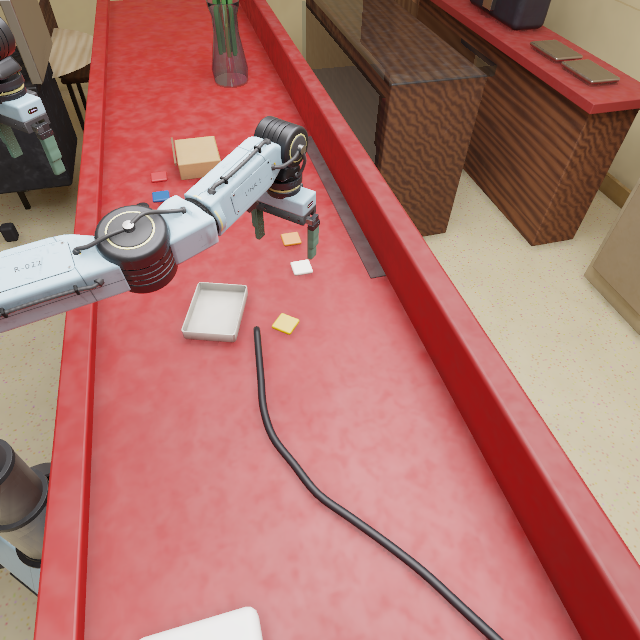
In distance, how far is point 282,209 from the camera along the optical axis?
86.7cm

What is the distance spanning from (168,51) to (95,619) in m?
2.293

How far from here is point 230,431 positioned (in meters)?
0.935

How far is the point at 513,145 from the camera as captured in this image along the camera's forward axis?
2.950m

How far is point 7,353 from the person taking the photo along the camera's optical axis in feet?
7.661

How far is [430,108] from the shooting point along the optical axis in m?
2.382

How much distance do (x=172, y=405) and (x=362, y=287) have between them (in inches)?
20.92

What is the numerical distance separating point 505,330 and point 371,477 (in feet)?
6.086

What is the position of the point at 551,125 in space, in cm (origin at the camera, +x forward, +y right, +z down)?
(261.3, 124.7, -104.8)

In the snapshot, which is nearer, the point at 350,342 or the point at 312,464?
the point at 312,464

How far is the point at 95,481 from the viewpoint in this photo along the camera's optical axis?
33.96 inches

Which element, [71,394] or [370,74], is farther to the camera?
[370,74]

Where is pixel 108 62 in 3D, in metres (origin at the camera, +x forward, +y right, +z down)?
(2.134, -0.930, -1.133)

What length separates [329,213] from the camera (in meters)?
1.417

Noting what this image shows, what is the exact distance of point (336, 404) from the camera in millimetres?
981

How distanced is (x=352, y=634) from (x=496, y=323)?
2068 mm

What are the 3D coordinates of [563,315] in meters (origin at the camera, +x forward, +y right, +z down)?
(2.585, 1.297, -0.024)

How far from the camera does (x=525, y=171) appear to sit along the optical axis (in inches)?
113.67

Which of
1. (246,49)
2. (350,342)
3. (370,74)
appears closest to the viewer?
(350,342)

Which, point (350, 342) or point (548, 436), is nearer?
point (548, 436)

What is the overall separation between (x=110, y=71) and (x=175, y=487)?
1927 millimetres

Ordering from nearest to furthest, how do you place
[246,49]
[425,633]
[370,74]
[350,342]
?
[425,633] → [350,342] → [246,49] → [370,74]

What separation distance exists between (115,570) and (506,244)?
279.1 centimetres
